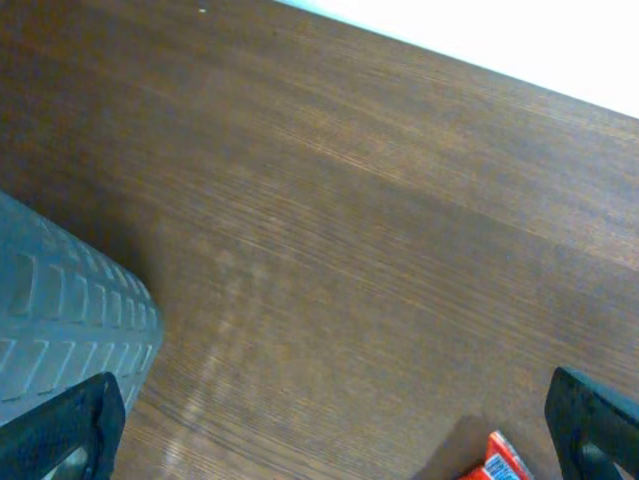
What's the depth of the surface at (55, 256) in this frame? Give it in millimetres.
215 millimetres
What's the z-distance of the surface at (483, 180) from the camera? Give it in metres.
0.400 metres
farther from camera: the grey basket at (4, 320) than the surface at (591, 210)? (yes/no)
no
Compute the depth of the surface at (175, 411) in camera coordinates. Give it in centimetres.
36.7 centimetres
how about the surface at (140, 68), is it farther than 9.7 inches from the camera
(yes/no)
yes
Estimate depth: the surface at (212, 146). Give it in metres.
0.430 metres
